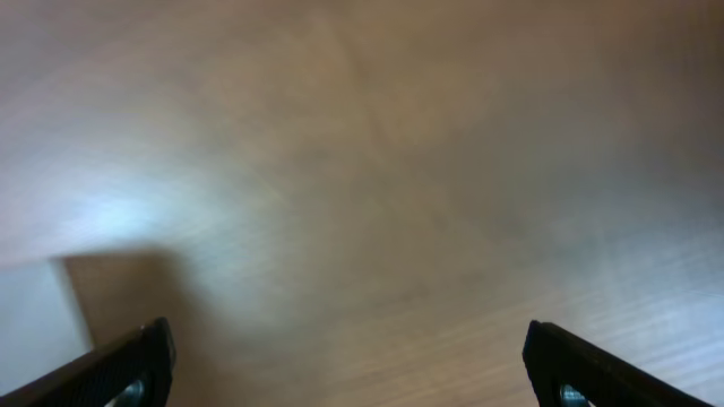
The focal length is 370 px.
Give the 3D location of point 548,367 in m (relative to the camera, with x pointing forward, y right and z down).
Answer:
(0.086, 0.045, 0.039)

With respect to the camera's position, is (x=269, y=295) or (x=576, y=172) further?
(x=269, y=295)

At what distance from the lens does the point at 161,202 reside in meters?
0.25

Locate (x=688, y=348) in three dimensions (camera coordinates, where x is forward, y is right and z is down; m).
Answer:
(0.209, 0.190, 0.084)

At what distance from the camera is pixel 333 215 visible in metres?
0.24

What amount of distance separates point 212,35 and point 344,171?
128mm

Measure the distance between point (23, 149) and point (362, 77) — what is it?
0.835ft

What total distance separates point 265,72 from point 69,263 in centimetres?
19.9

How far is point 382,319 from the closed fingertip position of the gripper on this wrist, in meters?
0.14

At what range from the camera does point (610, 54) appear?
209mm

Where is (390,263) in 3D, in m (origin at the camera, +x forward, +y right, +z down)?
(0.232, 0.020, 0.039)

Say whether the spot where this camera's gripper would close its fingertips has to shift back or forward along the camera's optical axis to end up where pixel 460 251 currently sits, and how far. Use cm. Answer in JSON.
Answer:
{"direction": "forward", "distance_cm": 13.1}

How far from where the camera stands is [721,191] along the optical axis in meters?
0.20

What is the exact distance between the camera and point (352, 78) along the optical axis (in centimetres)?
23.1

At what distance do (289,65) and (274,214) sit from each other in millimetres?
97

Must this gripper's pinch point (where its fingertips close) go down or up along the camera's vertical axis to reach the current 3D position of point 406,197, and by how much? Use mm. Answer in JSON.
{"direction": "up", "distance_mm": 38}

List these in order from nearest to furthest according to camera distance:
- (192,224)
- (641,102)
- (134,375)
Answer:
(134,375)
(641,102)
(192,224)

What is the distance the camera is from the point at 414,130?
8.92 inches

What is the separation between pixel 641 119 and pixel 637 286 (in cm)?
9.7

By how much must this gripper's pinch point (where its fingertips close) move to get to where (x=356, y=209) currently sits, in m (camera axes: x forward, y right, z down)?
(0.139, -0.001, -0.030)

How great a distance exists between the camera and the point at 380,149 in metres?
0.23

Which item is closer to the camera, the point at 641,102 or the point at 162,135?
the point at 641,102

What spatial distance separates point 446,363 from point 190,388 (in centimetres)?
17.7

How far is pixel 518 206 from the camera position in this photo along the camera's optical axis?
220 mm

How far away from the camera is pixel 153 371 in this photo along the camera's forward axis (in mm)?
83

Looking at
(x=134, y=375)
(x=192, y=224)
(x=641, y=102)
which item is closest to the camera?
(x=134, y=375)

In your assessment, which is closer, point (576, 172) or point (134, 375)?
point (134, 375)
